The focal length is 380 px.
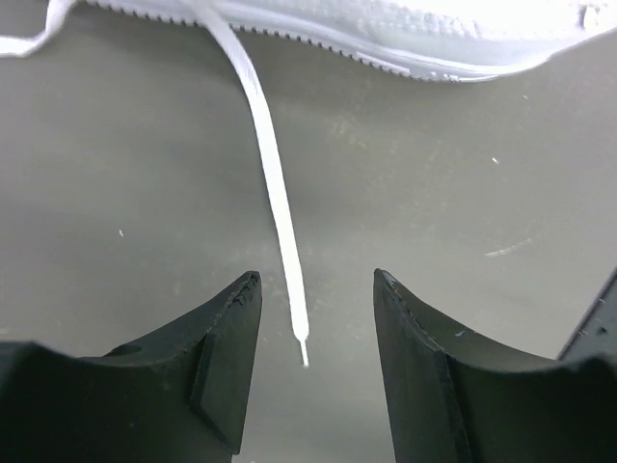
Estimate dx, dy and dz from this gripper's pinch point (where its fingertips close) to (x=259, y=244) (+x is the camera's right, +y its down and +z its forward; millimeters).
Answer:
(-28, -13, 43)

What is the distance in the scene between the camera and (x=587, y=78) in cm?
18.2

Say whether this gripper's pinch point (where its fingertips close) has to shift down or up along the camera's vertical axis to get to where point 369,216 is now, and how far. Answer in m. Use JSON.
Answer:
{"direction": "up", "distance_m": 0.027}

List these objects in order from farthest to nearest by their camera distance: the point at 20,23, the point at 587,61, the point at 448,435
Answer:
1. the point at 587,61
2. the point at 20,23
3. the point at 448,435

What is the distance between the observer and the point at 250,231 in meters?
0.189

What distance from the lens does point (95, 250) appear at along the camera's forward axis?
18.5cm

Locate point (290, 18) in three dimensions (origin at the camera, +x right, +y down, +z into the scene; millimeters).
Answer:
(-9, -88, 154)

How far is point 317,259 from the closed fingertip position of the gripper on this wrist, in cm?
4.8

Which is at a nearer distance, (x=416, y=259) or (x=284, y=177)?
(x=284, y=177)

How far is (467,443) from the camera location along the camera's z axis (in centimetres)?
6.2

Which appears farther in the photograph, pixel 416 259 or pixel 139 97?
pixel 416 259

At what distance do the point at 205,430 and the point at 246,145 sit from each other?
0.420ft

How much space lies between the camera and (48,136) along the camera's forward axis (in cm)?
16.7

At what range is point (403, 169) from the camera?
187mm

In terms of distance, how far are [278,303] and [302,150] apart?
0.267 feet

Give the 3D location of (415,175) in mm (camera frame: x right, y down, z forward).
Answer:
(51, -29, 189)

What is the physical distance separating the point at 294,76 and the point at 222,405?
13.8 centimetres

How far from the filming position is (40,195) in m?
0.174

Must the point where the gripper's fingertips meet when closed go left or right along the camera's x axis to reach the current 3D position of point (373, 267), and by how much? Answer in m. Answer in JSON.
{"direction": "right", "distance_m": 0.031}

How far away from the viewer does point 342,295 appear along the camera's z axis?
205 millimetres

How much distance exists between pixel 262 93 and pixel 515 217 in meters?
0.146

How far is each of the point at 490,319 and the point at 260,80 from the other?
0.182 metres

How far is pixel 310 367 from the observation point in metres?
0.217

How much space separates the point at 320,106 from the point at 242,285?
0.094m

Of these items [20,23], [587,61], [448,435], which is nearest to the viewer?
[448,435]

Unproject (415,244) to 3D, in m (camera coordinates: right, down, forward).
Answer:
(0.054, 0.007, 0.200)

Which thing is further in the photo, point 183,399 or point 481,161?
point 481,161
